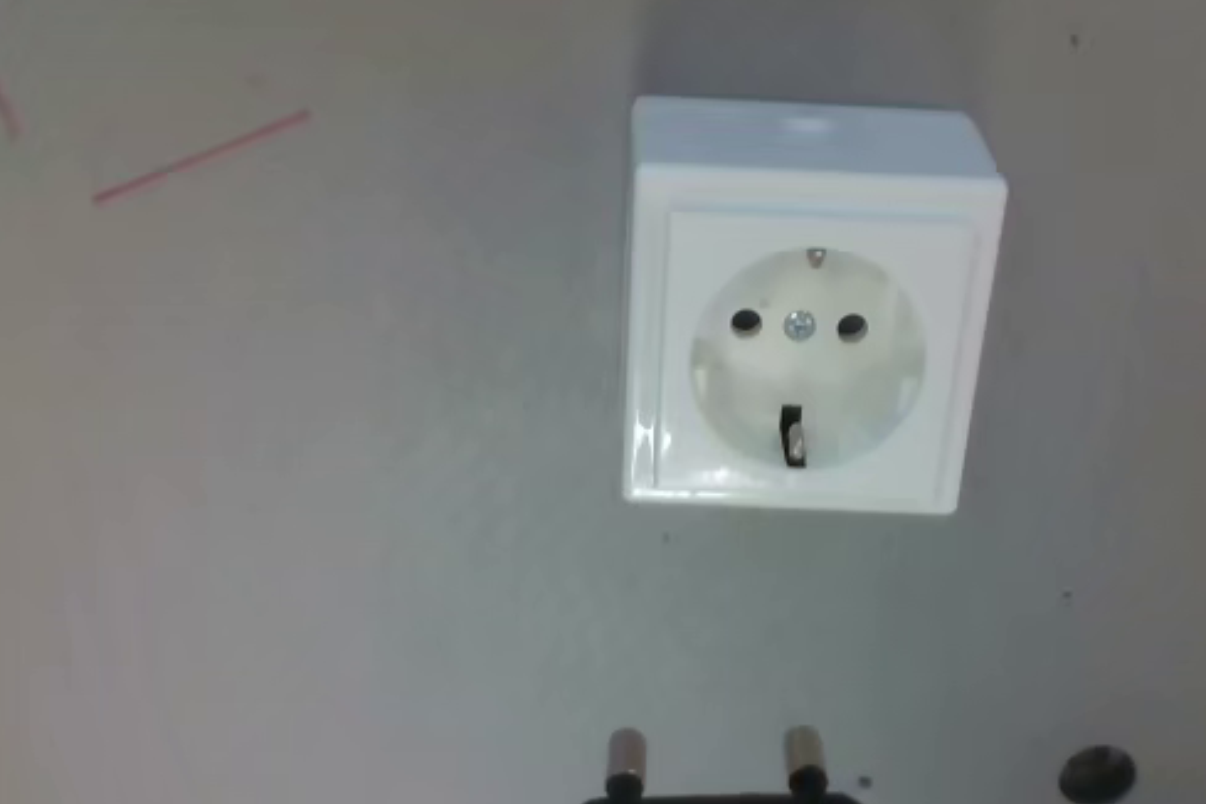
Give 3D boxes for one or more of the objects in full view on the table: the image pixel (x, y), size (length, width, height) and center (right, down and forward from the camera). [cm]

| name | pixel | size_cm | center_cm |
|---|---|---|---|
| white power socket | [807, 294] | [6.1, 5.9, 5.3] | [3.5, -2.0, 27.3] |

